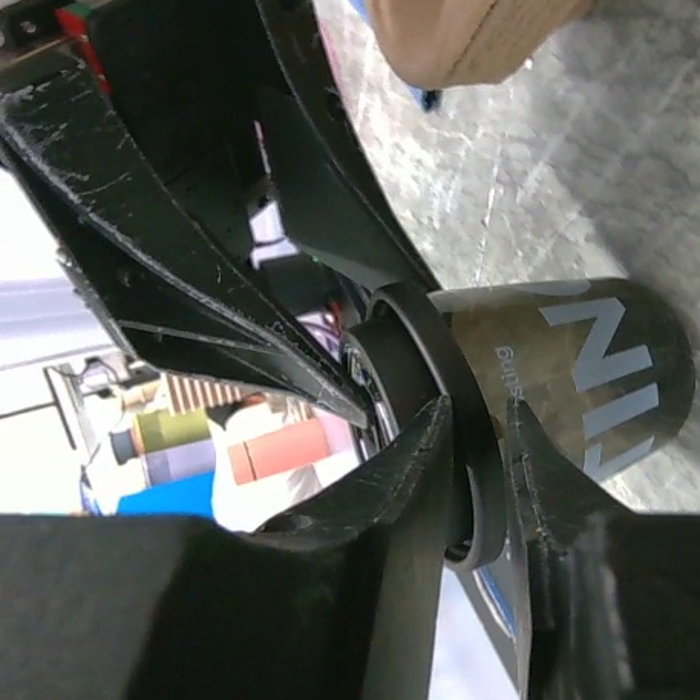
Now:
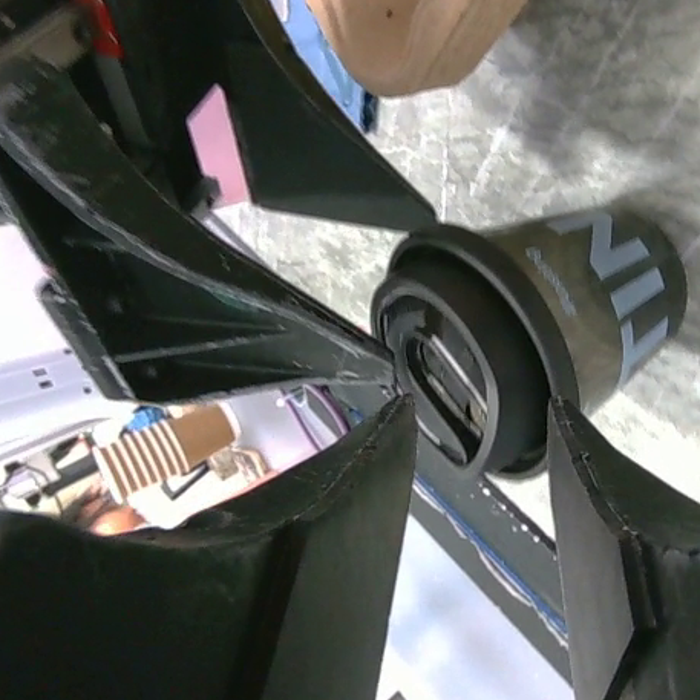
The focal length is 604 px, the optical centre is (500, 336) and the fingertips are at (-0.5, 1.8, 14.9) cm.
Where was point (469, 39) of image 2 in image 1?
[505, 34]
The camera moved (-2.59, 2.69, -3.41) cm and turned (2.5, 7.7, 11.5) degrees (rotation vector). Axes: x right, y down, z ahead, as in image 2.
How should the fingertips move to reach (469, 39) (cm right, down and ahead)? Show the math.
In image 1: (505, 34)
Lens distortion: small
Without the rotation = (505, 34) rotated by (-2.5, -7.7, -11.5) degrees = (367, 75)
Parallax in x = 367 - 469 = -102 px
Pixels from centre = 367 - 500 = -133 px
Depth = (focal length · move right - pixels from centre · move ahead) / parallax = (604 · (-2.59) - (-133) · (-3.41)) / (-102) = (-1564.36 - 453.53) / (-102) = -2017.89 / (-102) = 19.8 cm
Right of the camera = (x - centre x) · depth / focal length = (469 - 500) · 19.8 / 604 = -1.0 cm
Down from the camera = (y - centre y) · depth / focal length = (39 - 336) · 19.8 / 604 = -9.7 cm
Offset = (right, down, depth) - fingertips = (-1.0, -9.7, 19.8) - (-0.5, 1.8, 14.9) = (-0.5, -11.5, 4.9) cm
Would the fingertips close on that exact spot? no
